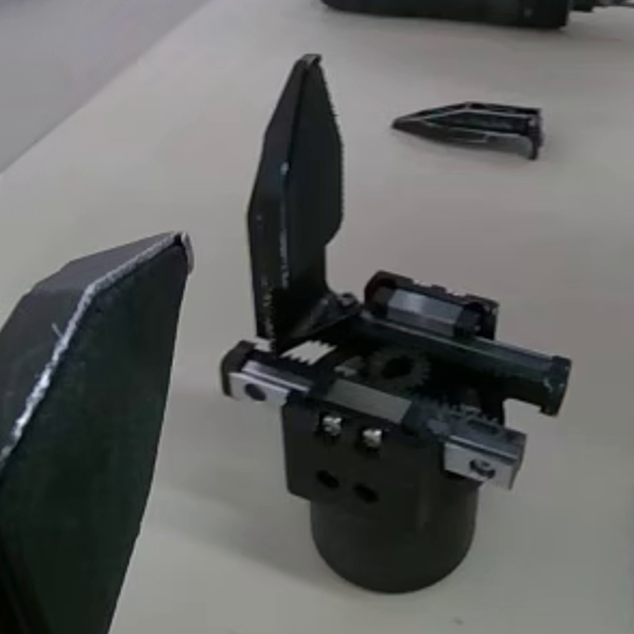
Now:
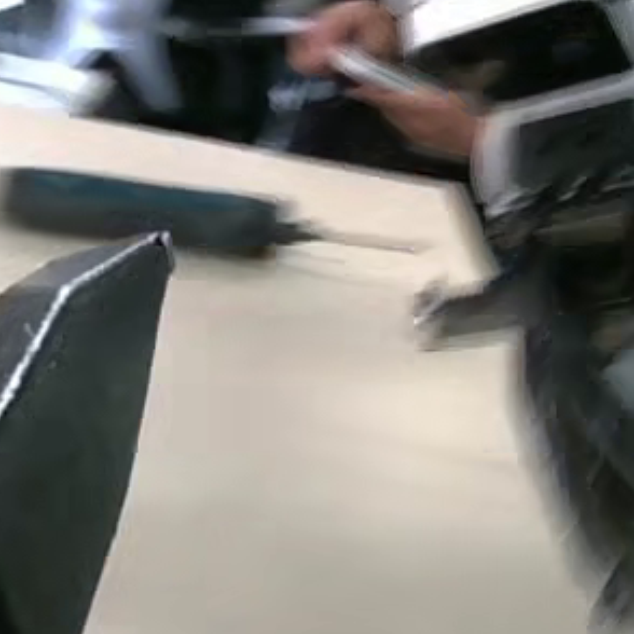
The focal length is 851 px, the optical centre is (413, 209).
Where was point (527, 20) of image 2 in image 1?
out of view
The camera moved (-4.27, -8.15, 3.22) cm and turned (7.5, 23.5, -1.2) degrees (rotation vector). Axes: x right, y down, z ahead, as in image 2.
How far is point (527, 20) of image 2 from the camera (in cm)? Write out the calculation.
In image 1: out of view, so can't triangulate
Depth ≈ 17.5 cm
